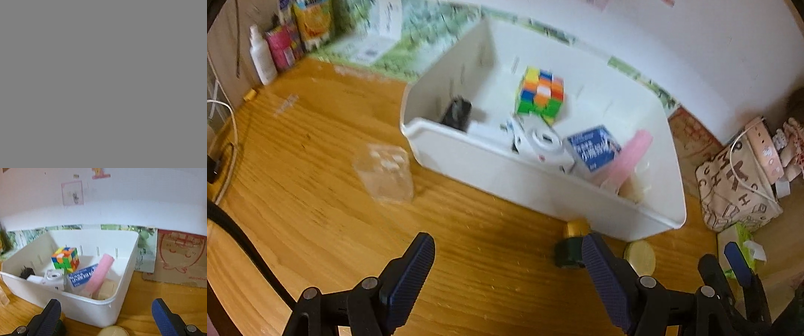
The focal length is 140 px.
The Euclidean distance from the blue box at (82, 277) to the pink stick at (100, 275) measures 51 millimetres.
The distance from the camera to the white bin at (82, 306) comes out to 184 millimetres.
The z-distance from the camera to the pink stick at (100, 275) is 262 millimetres.
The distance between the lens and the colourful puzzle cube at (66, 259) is 343 millimetres.
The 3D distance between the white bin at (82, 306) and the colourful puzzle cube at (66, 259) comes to 182 millimetres.
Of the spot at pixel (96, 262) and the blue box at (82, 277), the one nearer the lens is the blue box at (82, 277).
